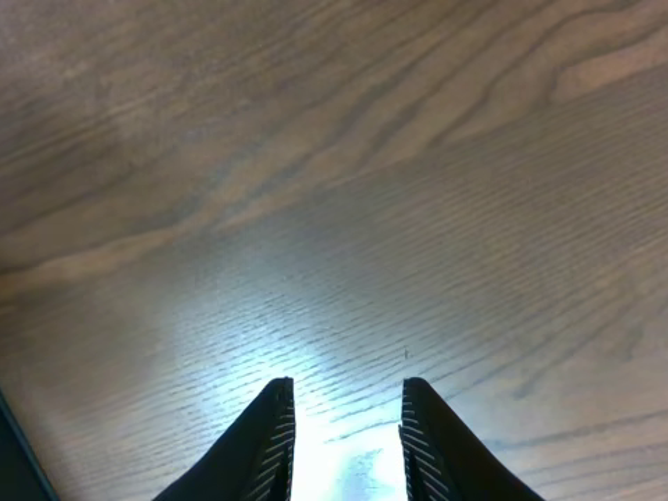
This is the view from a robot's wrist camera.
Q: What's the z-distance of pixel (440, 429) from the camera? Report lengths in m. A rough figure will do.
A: About 0.07 metres.
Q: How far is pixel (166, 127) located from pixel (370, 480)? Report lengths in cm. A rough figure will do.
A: About 27 centimetres.
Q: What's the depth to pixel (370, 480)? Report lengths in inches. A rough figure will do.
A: About 13 inches.
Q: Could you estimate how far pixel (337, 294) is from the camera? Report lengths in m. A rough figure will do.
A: About 0.29 metres.
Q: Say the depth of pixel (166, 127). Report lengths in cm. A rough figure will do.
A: About 27 centimetres.
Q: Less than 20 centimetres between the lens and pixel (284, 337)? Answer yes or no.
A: No.
